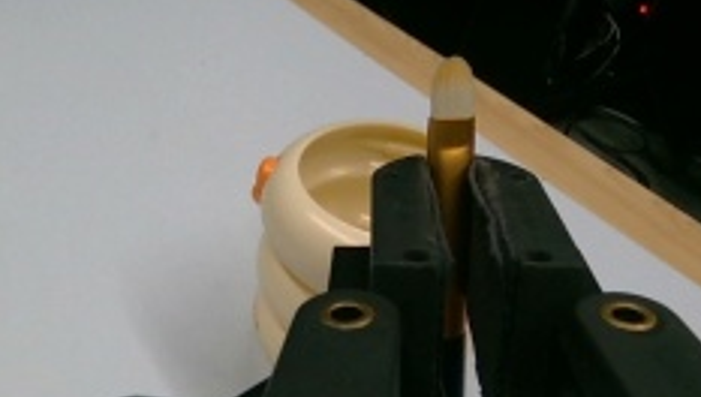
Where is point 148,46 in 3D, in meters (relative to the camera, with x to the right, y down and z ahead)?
(-0.157, -0.120, 0.522)

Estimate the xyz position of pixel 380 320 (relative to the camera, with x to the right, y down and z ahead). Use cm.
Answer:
(0.3, 1.3, 7.0)

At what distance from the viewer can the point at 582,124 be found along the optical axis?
1967 mm

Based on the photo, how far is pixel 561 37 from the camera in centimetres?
172.6

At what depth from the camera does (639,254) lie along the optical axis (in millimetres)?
405

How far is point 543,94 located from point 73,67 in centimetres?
150.2

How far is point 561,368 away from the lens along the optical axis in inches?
2.99

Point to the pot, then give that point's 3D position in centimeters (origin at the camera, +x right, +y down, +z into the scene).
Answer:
[335,181], at (-0.6, -0.8, 31.3)

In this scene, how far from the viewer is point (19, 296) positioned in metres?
0.32

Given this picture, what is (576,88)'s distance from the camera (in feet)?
6.31

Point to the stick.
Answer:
(446, 106)

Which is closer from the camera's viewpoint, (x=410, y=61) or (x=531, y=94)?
(x=410, y=61)

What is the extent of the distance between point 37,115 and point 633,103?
6.330ft

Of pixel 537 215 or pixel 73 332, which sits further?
pixel 73 332

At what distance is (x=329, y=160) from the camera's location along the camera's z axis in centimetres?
30.3

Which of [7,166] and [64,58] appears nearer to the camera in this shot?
[7,166]

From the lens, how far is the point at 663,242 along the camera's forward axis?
17.77 inches

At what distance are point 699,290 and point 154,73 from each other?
40.0cm

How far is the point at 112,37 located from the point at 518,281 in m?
0.51
